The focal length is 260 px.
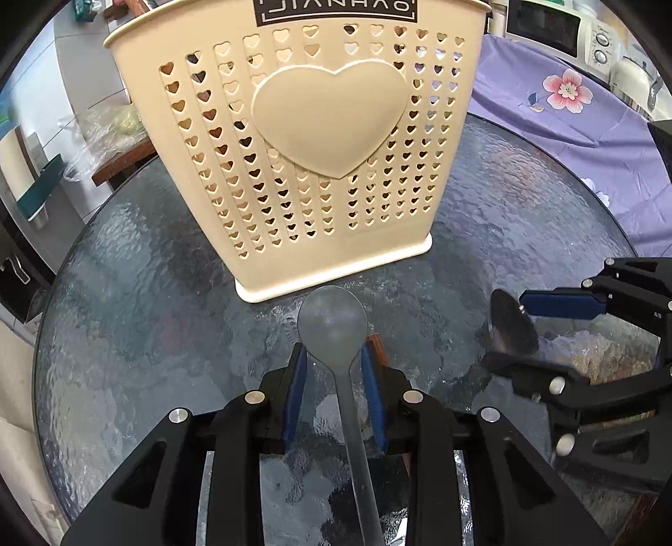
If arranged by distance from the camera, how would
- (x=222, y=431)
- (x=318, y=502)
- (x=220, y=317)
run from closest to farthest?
(x=222, y=431), (x=318, y=502), (x=220, y=317)

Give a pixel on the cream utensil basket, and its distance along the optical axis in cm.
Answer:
(303, 139), 8.1 cm

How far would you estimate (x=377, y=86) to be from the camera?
0.070m

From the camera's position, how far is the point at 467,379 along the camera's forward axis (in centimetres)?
11.8

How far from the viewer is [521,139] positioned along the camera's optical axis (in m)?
0.306

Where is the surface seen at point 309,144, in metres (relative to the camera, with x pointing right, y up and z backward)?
(-0.009, 0.050, -0.084)

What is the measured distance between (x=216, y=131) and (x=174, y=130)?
1.5cm

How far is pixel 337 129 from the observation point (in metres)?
0.082

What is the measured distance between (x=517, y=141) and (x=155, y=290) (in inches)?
20.40

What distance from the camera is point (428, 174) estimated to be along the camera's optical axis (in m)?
0.115

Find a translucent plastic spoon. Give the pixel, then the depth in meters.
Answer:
(334, 324), 0.138 meters

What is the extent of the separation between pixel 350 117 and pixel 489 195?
19.2 centimetres

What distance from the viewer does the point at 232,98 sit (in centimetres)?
6.1

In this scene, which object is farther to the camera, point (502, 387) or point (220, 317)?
point (220, 317)

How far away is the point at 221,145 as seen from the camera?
73mm

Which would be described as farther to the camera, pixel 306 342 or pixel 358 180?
pixel 306 342

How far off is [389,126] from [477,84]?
696 millimetres

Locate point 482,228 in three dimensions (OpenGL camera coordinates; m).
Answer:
(0.118, 0.044, -0.180)

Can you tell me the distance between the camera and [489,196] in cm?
20.5
